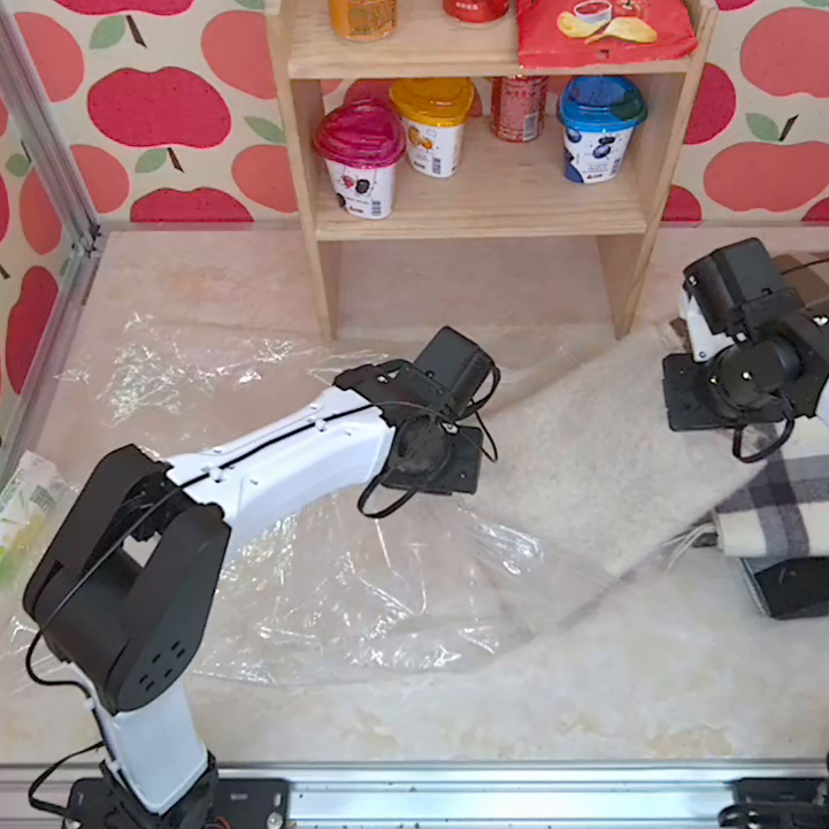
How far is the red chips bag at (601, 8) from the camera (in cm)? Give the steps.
Actual size ≈ 16.0 cm
Endpoints: (513, 8), (689, 8)
Apparent size = 689 - 513 = 176 px
Focal length ≈ 840 px
Distance from the camera = focal length * actual size / apparent size = 840 * 16.0 / 176 = 76.4 cm
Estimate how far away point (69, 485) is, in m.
0.959
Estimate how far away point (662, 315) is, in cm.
112.8
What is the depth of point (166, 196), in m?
1.241
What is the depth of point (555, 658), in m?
0.849
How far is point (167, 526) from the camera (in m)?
0.470
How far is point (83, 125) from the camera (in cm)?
113.9
